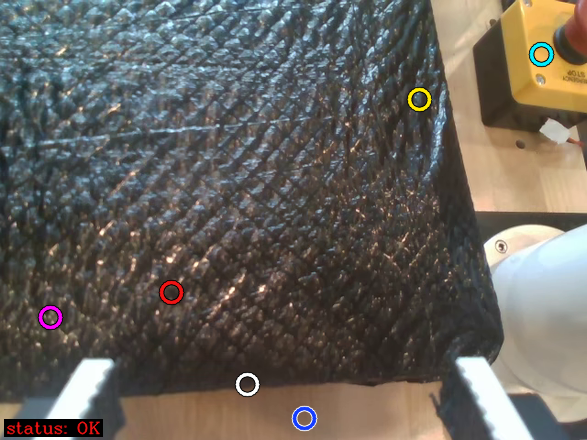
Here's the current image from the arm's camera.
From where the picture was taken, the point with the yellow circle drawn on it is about 29.0 centimetres away.
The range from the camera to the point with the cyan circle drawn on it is 36.0 centimetres.
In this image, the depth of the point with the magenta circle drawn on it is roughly 20.3 centimetres.
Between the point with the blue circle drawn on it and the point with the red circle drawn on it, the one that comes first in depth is the point with the red circle drawn on it.
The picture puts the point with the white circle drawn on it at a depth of 22.1 centimetres.
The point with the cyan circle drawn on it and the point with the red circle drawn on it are 28.5 centimetres apart.
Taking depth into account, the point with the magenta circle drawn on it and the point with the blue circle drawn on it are 16.1 centimetres apart.
